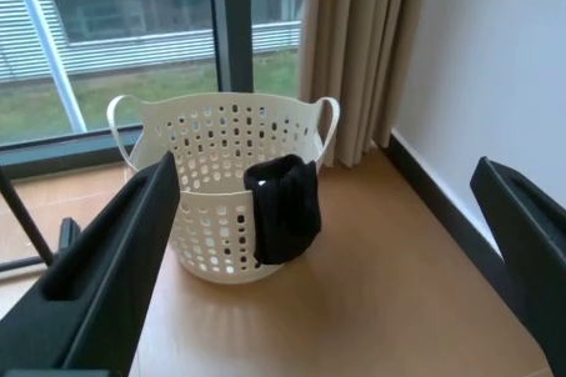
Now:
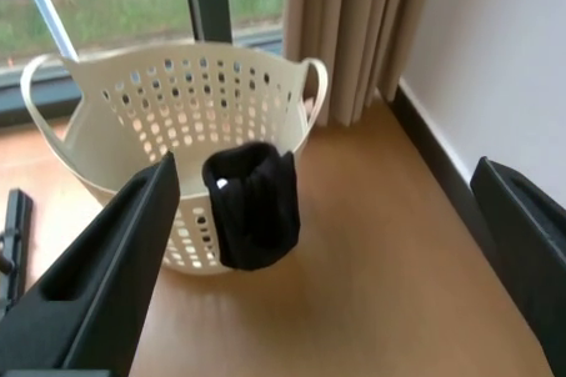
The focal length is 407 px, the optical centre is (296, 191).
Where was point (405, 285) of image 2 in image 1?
[410, 292]
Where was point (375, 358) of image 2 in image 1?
[389, 353]
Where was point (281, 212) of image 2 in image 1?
[306, 208]
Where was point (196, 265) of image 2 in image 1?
[229, 270]
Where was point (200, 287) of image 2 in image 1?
[230, 298]
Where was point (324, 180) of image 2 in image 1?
[333, 211]
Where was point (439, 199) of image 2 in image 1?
[434, 224]
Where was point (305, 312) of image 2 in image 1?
[324, 316]
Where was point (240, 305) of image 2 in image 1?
[266, 310]
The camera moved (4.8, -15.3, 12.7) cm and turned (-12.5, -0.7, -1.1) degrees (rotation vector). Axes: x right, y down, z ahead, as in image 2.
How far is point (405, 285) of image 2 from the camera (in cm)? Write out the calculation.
In image 1: (410, 292)
Lens distortion: small
With the camera's turn undone = (410, 292) rotated by (12.5, 0.7, 1.1) degrees = (411, 204)
Parallax in y = 204 − 285 = -81 px
Pixels from centre = 204 − 191 = 13 px
Depth = (focal length × move down − pixels from centre × move ahead) ÷ parallax = (407 × (-15.3) − 13 × 12.7) ÷ (-81) = (-6227.1 − 165.1) ÷ (-81) = -6392.2 ÷ (-81) = 78.9 cm
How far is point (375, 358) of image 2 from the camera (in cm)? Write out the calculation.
In image 1: (389, 353)
Lens distortion: small
With the camera's turn undone = (389, 353) rotated by (12.5, 0.7, 1.1) degrees = (386, 259)
Parallax in y = 259 − 358 = -99 px
Pixels from centre = 259 − 191 = 68 px
Depth = (focal length × move down − pixels from centre × move ahead) ÷ parallax = (407 × (-15.3) − 68 × 12.7) ÷ (-99) = (-6227.1 − 863.6) ÷ (-99) = -7090.7 ÷ (-99) = 71.6 cm
